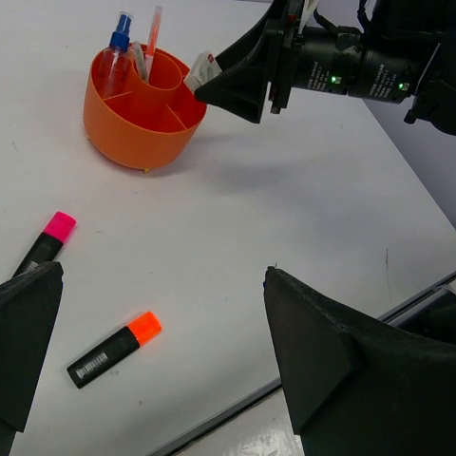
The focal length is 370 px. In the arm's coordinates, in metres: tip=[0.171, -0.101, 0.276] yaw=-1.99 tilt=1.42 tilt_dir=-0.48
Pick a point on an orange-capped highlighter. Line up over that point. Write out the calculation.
Orange-capped highlighter: pixel (130, 337)
Where the gripper would land: (75, 372)
Gap right in the image ≈ 0.050 m
Gap up in the image ≈ 0.038 m
Image right, in the arm's axes = (cos(yaw), sin(yaw)) = (cos(-1.99), sin(-1.99)) = (-0.407, -0.913)
Image up, in the arm's axes = (-sin(yaw), cos(yaw)) = (0.913, -0.407)
Move = gap right × image right + gap up × image up = 0.050 × (-0.407, -0.913) + 0.038 × (0.913, -0.407) = (0.014, -0.061) m
Target = tip + move = (0.171, -0.101) + (0.014, -0.061) = (0.185, -0.162) m
Length of the move = √(0.014² + (-0.061)²) = 0.063 m
Lined up before the move (within 0.02 m)? 0.063 ≥ 0.02, so no
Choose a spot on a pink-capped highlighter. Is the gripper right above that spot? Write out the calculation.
Pink-capped highlighter: pixel (54, 237)
Where the gripper would land: (75, 372)
Gap right in the image ≈ -0.043 m
Gap up in the image ≈ 0.136 m
Image right, in the arm's axes = (cos(yaw), sin(yaw)) = (cos(-1.99), sin(-1.99)) = (-0.407, -0.913)
Image up, in the arm's axes = (-sin(yaw), cos(yaw)) = (0.913, -0.407)
Move = gap right × image right + gap up × image up = -0.043 × (-0.407, -0.913) + 0.136 × (0.913, -0.407) = (0.142, -0.016) m
Target = tip + move = (0.171, -0.101) + (0.142, -0.016) = (0.313, -0.117) m
Length of the move = √(0.142² + (-0.016)²) = 0.143 m
Lined up (within 0.02 m)? 0.143 ≥ 0.02, so no
